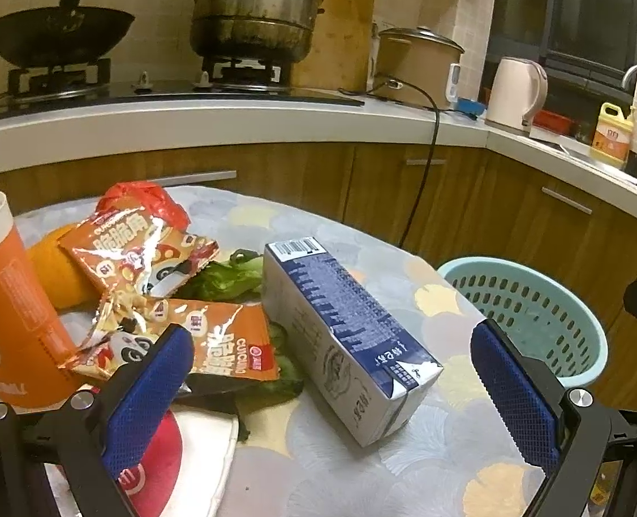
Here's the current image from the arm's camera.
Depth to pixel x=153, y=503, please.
Looking through the camera, pixel x=153, y=503 is about 10.0 centimetres away.
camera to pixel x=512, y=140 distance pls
Pixel x=512, y=140 has a depth from the camera of 73.5 centimetres.
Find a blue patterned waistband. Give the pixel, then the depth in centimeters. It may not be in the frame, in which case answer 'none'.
none
